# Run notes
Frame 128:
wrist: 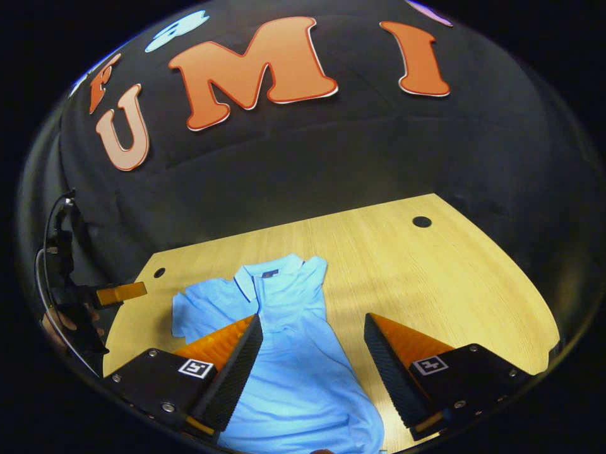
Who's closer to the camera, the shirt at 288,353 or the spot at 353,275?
shirt at 288,353
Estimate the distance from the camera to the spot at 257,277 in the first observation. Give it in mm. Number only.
386
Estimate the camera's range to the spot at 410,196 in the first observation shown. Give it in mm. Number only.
540
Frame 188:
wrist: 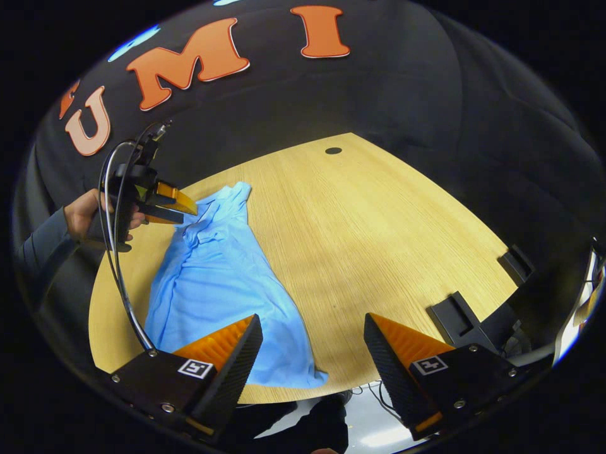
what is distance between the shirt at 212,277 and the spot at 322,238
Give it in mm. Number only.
202
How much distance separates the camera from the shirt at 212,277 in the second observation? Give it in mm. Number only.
306
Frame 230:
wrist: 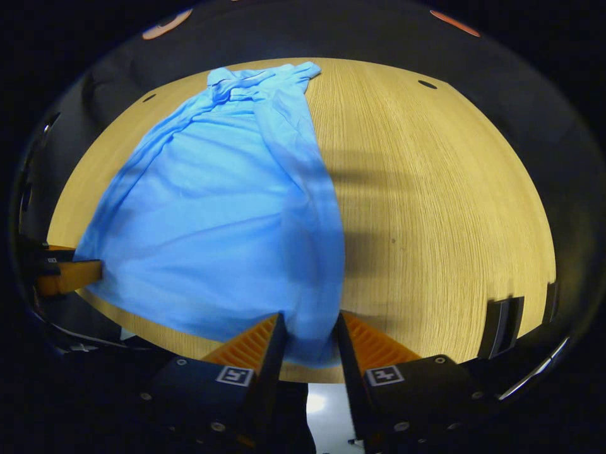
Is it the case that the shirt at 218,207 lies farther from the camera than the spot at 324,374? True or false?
true
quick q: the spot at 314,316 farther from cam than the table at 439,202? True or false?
false
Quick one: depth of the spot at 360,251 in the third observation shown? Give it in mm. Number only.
144
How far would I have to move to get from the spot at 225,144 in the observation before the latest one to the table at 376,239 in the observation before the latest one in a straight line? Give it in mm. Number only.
556
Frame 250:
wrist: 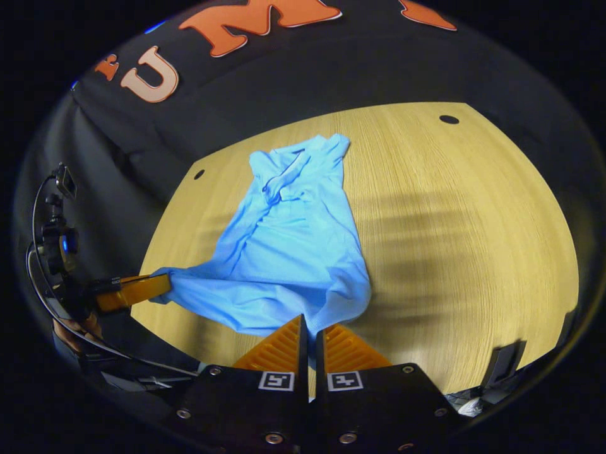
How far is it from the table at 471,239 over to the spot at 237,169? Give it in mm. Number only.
565
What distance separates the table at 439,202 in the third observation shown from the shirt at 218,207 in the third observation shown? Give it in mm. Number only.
200
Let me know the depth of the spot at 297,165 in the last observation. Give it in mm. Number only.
397
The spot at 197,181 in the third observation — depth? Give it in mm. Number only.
168
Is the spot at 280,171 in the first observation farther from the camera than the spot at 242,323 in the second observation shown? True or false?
true
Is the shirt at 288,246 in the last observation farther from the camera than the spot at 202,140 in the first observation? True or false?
false
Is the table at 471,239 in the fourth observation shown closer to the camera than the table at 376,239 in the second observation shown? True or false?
true
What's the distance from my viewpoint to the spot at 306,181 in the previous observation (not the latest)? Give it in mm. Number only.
160
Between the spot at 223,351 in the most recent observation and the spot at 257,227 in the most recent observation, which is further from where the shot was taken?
spot at 257,227 in the most recent observation
